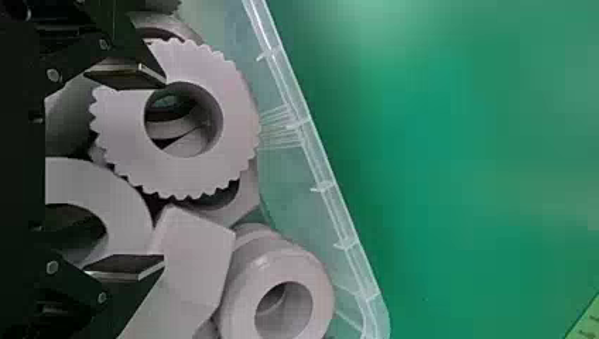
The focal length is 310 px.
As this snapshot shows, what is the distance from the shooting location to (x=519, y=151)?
1.850 ft

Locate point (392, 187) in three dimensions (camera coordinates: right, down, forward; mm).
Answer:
(130, 21, 435)

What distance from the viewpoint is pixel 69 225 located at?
0.719ft

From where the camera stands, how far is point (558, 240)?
623mm

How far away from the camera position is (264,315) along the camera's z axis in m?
0.282

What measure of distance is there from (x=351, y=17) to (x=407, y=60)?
107mm

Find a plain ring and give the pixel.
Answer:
(126, 212)

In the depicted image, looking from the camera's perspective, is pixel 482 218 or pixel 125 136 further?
pixel 482 218

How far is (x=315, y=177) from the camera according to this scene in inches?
8.25

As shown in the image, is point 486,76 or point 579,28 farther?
point 579,28

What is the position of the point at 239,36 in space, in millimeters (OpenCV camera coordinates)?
(-42, -94, 209)

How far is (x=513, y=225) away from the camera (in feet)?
1.832

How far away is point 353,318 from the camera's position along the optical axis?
25.8 cm

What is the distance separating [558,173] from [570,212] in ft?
0.314

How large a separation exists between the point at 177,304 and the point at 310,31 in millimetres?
335

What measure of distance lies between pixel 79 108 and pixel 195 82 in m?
0.070

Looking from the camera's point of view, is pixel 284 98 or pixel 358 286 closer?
pixel 284 98

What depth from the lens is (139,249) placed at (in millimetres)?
193
